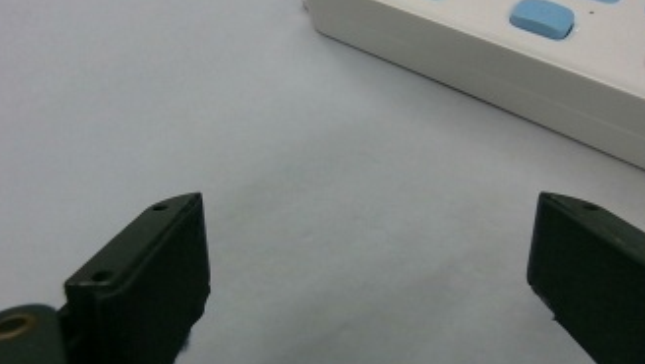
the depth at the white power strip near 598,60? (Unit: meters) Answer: 0.122
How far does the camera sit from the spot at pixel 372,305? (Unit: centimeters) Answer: 12.4
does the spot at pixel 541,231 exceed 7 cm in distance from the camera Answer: yes
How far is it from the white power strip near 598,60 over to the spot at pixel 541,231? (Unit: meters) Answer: 0.068
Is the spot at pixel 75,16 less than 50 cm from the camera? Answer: yes
